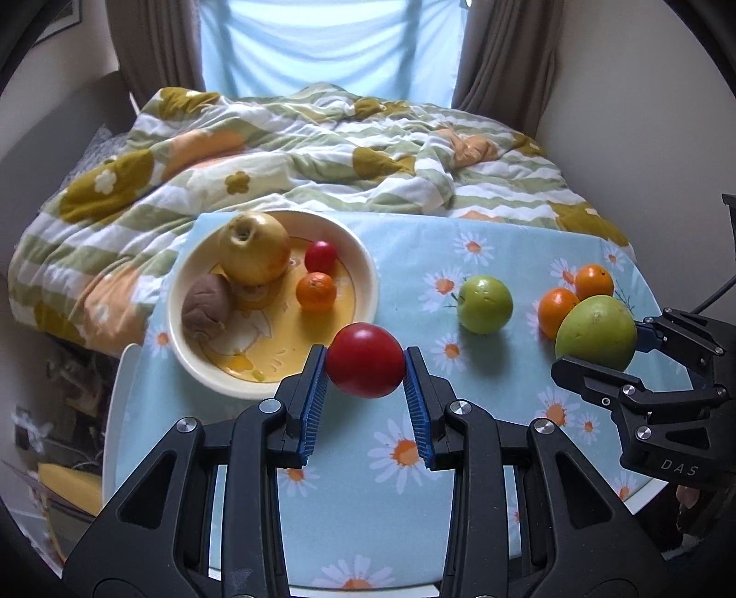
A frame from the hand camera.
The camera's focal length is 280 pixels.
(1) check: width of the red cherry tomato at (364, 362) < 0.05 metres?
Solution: yes
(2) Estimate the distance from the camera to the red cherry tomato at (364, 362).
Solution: 0.104 metres
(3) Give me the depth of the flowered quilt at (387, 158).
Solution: 0.687 metres
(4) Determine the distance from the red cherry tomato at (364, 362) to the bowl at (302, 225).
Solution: 0.223 metres
